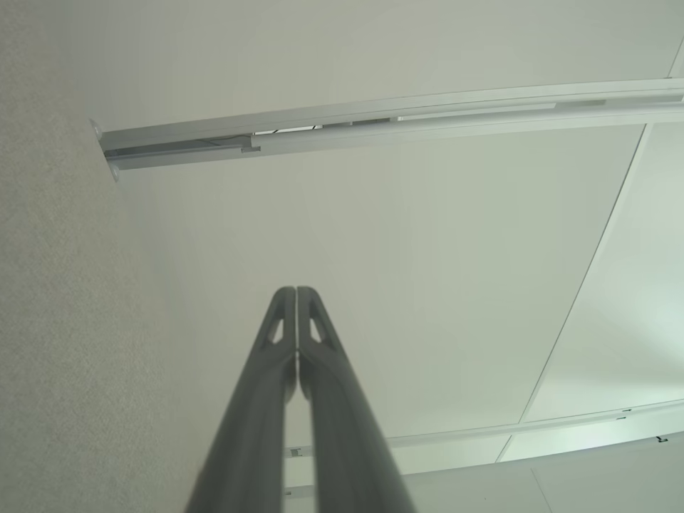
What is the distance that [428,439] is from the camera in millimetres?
1117

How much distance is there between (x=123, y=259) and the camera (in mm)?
311

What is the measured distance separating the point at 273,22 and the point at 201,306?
577 mm

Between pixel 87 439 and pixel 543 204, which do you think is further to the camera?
pixel 543 204

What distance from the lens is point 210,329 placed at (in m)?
0.814

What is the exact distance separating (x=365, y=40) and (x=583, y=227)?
1.847 ft

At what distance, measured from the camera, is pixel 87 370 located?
22.7cm

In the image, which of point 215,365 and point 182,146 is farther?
point 215,365

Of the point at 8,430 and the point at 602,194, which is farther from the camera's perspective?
the point at 602,194

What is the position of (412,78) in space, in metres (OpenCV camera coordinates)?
(0.111, -0.281, 0.566)

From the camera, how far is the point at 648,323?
0.919 m

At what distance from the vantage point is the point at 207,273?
724mm

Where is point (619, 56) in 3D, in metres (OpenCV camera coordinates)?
(0.439, -0.317, 0.581)

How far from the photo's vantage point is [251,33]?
1.602 ft

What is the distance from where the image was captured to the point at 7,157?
0.559ft

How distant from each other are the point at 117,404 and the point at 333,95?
0.511m

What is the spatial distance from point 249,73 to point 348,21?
163 mm

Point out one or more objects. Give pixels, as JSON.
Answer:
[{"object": "wall panel", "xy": [665, 314]}, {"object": "wall rail", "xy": [415, 115]}]
